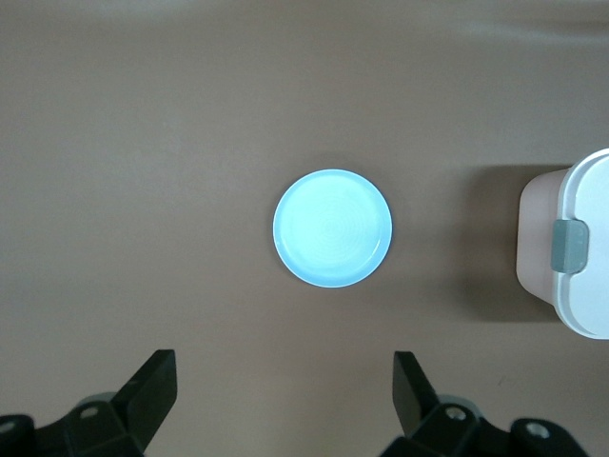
Between the box at (571,247) and the surface at (255,103), the lens is nearest to the box at (571,247).
From the box at (571,247) to the blue dish at (332,229) it is 317 mm.
Going straight from the surface at (68,126) to the surface at (103,222) covers 160 mm.
A string stretched from the surface at (498,263) to the surface at (304,414) would measure 411 mm.
Relative to the camera, the surface at (103,222) sits at a depth of 594 mm.
